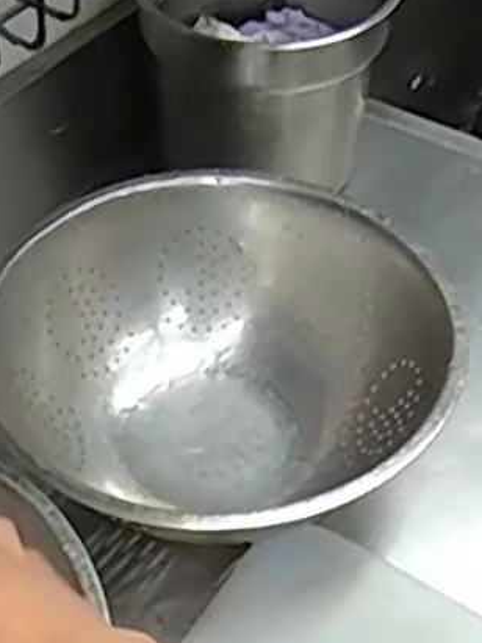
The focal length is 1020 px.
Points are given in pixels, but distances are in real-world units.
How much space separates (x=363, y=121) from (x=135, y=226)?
323mm

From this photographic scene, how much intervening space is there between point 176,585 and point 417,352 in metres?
0.24

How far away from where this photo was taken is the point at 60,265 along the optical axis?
2.541ft

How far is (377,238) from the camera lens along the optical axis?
775mm

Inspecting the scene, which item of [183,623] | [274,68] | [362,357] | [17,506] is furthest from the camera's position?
[274,68]

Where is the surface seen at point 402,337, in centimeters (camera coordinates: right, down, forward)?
(11.6, 1.1, 75.0)

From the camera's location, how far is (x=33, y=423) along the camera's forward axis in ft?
2.36

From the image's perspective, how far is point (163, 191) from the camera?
81.0 centimetres

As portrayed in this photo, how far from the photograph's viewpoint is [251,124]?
902 millimetres

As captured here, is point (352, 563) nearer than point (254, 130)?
Yes

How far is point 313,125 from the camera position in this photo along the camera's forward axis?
3.049 ft

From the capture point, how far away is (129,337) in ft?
2.71

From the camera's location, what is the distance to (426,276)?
0.75m

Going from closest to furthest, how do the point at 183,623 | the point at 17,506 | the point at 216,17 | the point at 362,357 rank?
the point at 17,506, the point at 183,623, the point at 362,357, the point at 216,17

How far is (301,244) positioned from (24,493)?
1.008ft

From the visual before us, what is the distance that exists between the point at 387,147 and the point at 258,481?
41.3 cm

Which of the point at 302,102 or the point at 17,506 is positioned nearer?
the point at 17,506

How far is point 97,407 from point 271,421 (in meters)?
0.14

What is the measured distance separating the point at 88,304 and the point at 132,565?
0.21m

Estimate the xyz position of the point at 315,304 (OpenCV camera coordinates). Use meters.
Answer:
(0.056, -0.013, 0.784)

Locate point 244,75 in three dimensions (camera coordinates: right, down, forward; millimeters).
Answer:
(3, -211, 878)

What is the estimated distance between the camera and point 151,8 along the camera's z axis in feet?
2.81

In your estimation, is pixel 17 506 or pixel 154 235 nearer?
pixel 17 506
